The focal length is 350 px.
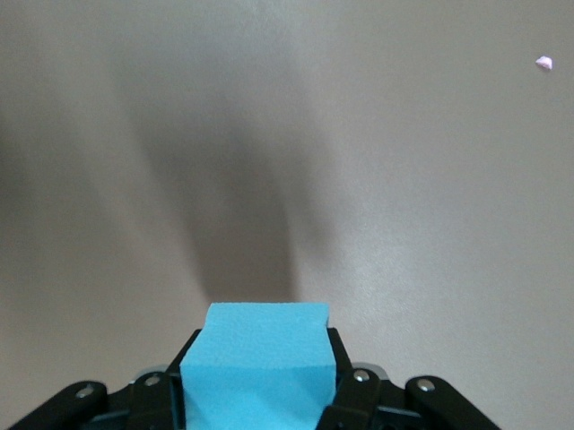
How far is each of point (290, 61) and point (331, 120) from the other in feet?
0.17

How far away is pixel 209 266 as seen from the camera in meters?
0.26

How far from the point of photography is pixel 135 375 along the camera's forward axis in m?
0.27

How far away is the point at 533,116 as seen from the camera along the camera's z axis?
23.7cm

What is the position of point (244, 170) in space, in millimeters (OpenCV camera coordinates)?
(-32, -33, 250)

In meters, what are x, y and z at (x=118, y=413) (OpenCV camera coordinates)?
(-0.051, 0.059, 0.103)

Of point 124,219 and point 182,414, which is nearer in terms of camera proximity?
point 182,414

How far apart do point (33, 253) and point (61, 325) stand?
59mm

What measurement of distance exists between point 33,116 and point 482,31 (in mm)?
328

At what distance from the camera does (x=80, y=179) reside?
0.26 metres

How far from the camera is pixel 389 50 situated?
0.786ft

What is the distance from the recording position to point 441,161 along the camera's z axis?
24.3cm

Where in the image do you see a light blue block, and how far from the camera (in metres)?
[265,340], 0.132 metres

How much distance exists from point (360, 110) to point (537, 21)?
13.2 cm

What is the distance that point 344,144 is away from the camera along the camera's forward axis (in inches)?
9.67

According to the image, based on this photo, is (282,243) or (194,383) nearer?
(194,383)

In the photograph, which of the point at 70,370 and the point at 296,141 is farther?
the point at 70,370

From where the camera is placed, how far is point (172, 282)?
0.850 ft
